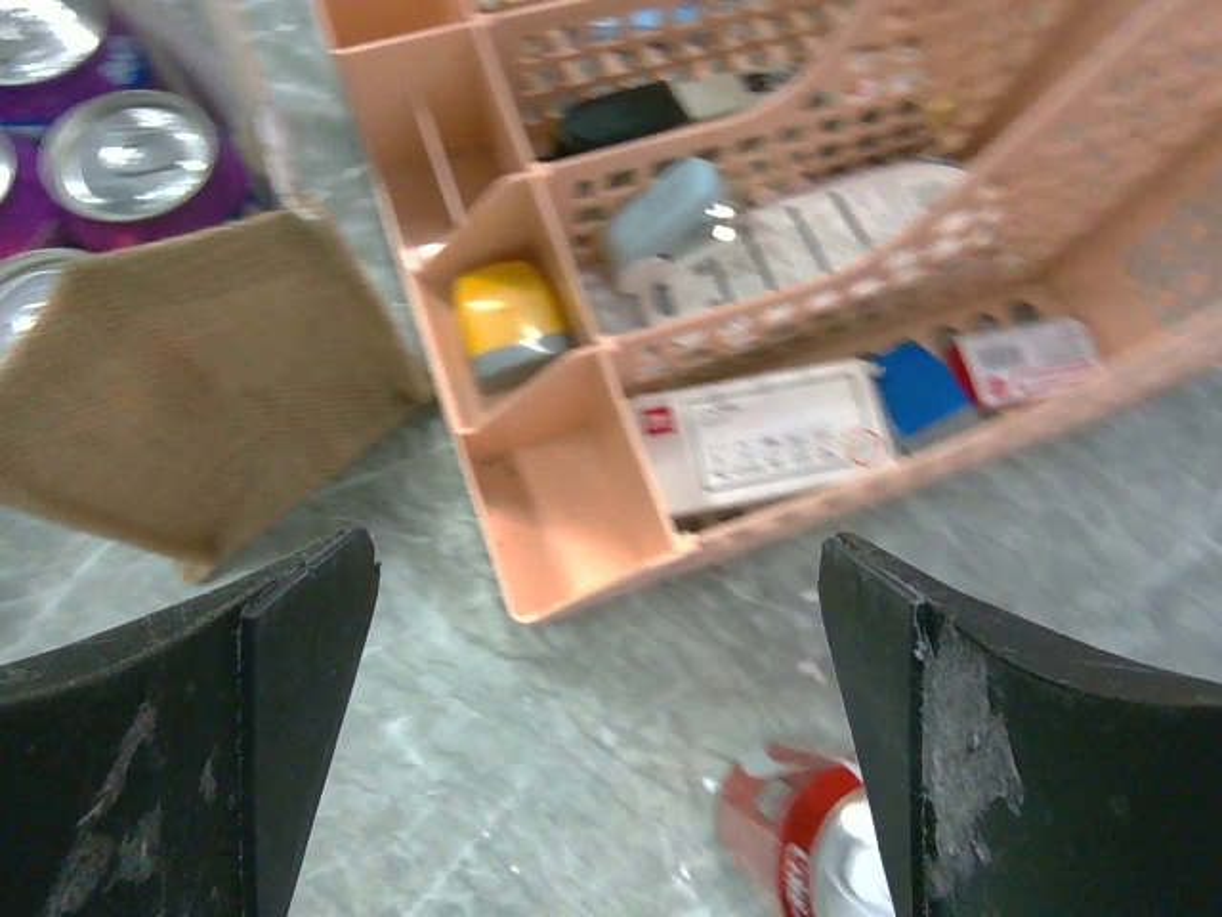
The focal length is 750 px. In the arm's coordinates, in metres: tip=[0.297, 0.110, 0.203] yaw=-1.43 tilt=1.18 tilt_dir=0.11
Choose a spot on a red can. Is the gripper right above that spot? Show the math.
Red can: at (795, 826)
Where the gripper would land: (590, 609)
Offset right in the picture ≈ 0.060 m
Offset up in the picture ≈ -0.069 m
Picture right, in the arm's axes = (cos(yaw), sin(yaw)) = (cos(-1.43), sin(-1.43)) = (0.140, -0.990)
Picture up, in the arm's axes = (-sin(yaw), cos(yaw)) = (0.990, 0.140)
Move = offset right × picture right + offset up × picture up = 0.060 × (0.140, -0.990) + (-0.069) × (0.990, 0.140) = (-0.060, -0.069) m
New position = tip + move = (0.297, 0.110) + (-0.060, -0.069) = (0.237, 0.041) m
Length of the move = √((-0.060)² + (-0.069)²) = 0.091 m
Lined up (within 0.02 m)? 0.091 ≥ 0.02, so no
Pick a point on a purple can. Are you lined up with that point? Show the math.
Purple can: at (138, 170)
Where the gripper would land: (590, 609)
Offset right in the picture ≈ -0.161 m
Offset up in the picture ≈ 0.141 m
Picture right, in the arm's axes = (cos(yaw), sin(yaw)) = (cos(-1.43), sin(-1.43)) = (0.140, -0.990)
Picture up, in the arm's axes = (-sin(yaw), cos(yaw)) = (0.990, 0.140)
Move = offset right × picture right + offset up × picture up = -0.161 × (0.140, -0.990) + 0.141 × (0.990, 0.140) = (0.117, 0.179) m
New position = tip + move = (0.297, 0.110) + (0.117, 0.179) = (0.414, 0.289) m
Length of the move = √(0.117² + 0.179²) = 0.214 m
Lined up (within 0.02 m)? 0.214 ≥ 0.02, so no
